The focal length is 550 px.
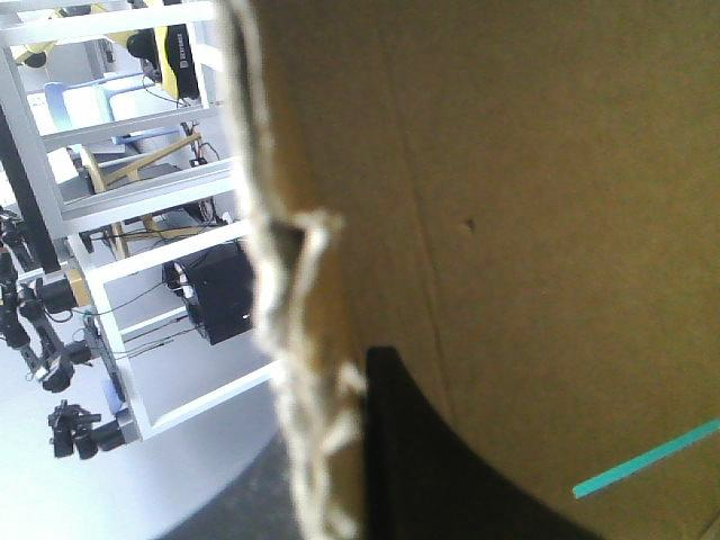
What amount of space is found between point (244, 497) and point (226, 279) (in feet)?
7.66

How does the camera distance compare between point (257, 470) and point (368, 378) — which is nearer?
point (257, 470)

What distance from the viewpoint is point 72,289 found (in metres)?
1.88

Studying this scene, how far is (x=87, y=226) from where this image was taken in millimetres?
1930

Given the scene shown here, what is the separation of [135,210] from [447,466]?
6.917ft

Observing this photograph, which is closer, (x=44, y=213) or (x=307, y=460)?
(x=307, y=460)

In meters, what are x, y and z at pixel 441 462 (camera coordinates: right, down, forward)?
(0.011, 0.029, 0.074)

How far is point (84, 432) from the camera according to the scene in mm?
1987

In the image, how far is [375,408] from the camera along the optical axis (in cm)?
9.3

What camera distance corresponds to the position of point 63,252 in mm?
1956

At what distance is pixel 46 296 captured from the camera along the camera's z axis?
184.0 centimetres

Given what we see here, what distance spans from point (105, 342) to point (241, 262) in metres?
0.60

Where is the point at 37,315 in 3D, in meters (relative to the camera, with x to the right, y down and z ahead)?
(-1.051, 0.243, 1.859)

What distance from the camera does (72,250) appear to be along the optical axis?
194.3 cm

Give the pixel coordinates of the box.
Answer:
(539,169)

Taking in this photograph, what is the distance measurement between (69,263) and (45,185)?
0.29 metres

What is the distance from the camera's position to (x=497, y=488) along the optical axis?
0.07 m
